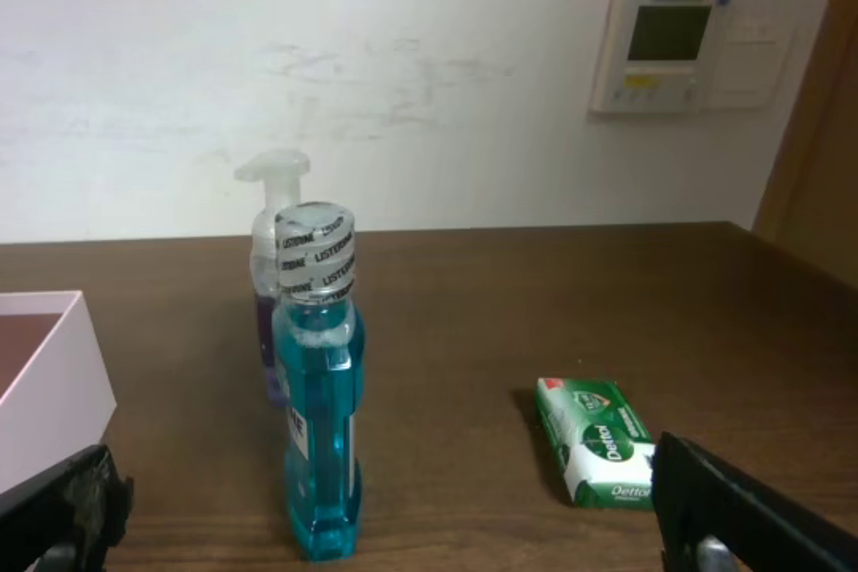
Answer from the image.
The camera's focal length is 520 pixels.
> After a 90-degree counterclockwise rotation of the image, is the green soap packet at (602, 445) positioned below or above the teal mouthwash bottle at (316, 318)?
Above
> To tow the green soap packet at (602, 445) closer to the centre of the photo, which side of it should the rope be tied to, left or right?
Left
